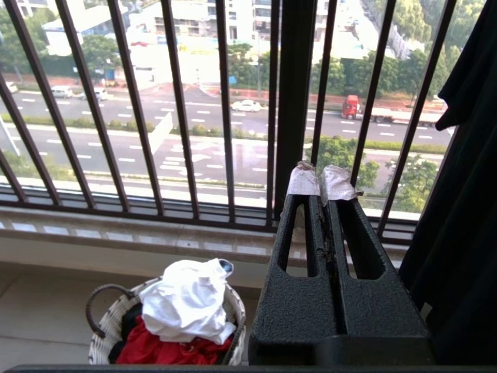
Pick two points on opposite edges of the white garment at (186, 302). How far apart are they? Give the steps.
Real size ≈ 18.8 cm
Endpoints: (142, 304), (222, 301)
Size in pixels = √((222 - 142)² + (304 - 301)²) = 80 px
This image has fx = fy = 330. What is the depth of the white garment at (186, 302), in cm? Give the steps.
Depth = focal length × real size / size in pixels = 330 × 18.8 / 80 = 77.5 cm
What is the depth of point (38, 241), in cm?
135.2
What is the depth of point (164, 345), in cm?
79.3
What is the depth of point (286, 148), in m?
1.031
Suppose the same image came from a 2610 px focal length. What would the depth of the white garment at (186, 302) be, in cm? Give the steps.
Depth = focal length × real size / size in pixels = 2610 × 18.8 / 80 = 613.4 cm
